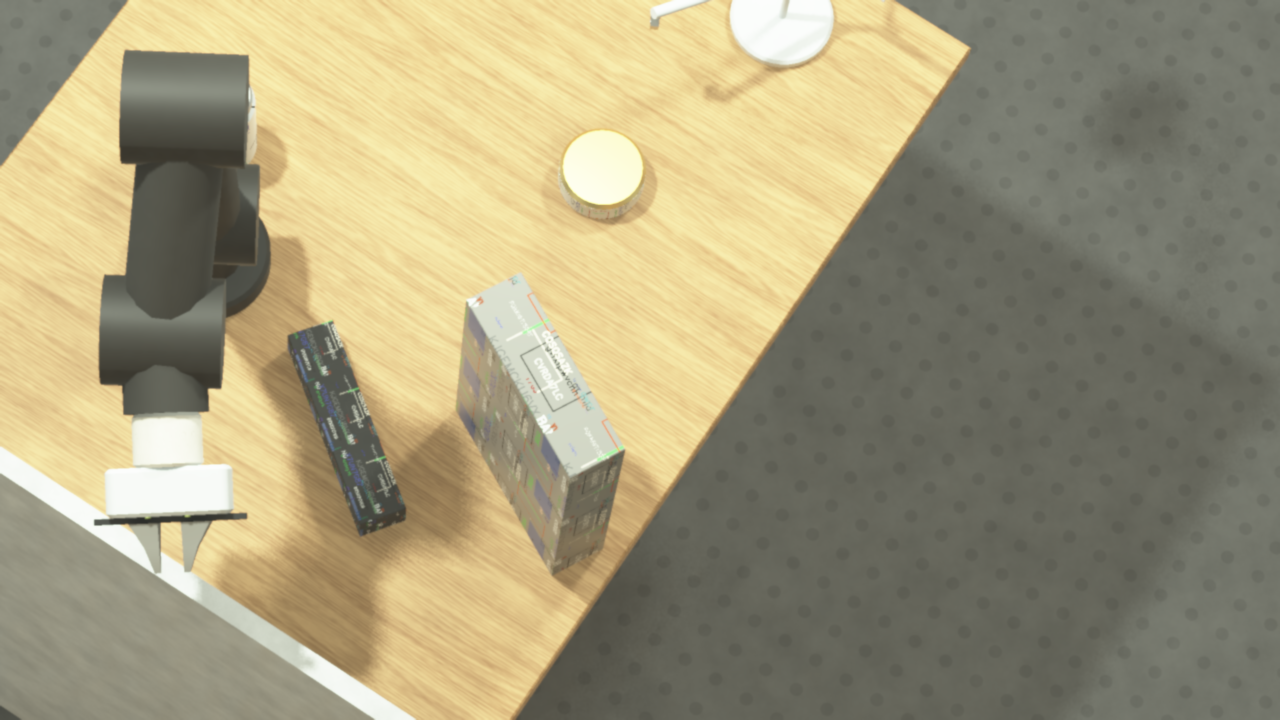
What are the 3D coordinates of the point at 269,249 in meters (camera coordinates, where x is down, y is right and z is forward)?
(-0.106, -0.357, 4.100)

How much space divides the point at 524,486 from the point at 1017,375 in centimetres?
127.4

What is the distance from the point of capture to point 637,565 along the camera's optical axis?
196.46 inches

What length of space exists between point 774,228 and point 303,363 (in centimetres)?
48.8

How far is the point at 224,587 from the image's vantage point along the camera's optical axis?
13.199 feet

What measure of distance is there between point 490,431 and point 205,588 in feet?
1.069

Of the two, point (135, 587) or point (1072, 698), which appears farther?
point (1072, 698)

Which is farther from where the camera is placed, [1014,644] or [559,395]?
[1014,644]

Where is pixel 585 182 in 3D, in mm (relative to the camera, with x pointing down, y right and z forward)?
(-173, -53, 4142)

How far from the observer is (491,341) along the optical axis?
378.3 cm

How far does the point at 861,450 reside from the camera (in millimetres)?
5055

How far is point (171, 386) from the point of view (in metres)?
3.618

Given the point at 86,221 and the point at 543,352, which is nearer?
the point at 543,352

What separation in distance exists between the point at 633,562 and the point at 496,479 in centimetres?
93.7

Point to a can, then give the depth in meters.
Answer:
(601, 173), 4.146 meters

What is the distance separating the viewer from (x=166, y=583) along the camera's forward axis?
3.833m

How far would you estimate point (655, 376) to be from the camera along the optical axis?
13.519ft

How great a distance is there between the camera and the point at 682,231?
13.683 feet
